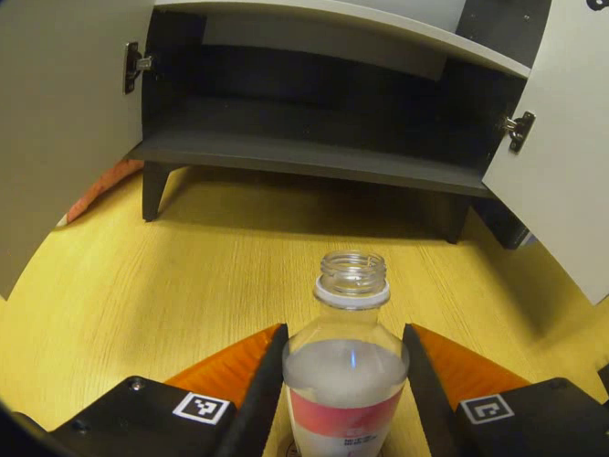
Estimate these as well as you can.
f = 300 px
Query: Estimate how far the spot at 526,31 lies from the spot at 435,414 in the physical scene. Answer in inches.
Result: Approx. 19.4 inches
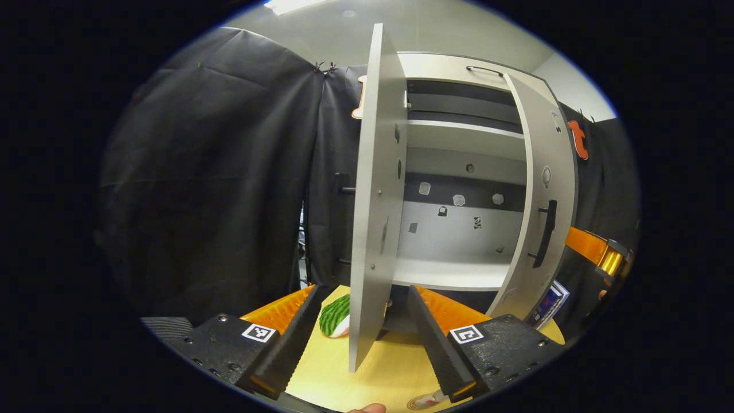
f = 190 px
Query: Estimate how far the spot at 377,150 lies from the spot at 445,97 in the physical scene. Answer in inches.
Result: Approx. 20.9 inches
